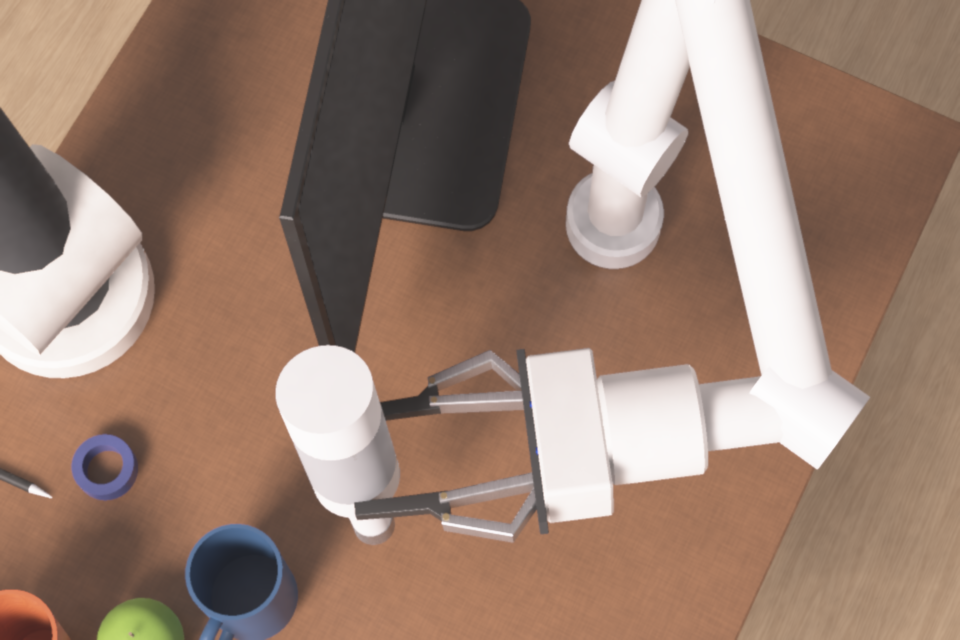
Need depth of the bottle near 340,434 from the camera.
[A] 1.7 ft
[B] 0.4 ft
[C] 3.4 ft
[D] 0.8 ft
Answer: [C] 3.4 ft
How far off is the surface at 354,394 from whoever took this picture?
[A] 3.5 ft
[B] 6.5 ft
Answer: [A] 3.5 ft
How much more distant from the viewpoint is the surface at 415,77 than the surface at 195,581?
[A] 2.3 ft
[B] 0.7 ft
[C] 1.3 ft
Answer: [B] 0.7 ft
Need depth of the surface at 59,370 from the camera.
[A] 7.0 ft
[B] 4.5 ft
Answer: [B] 4.5 ft
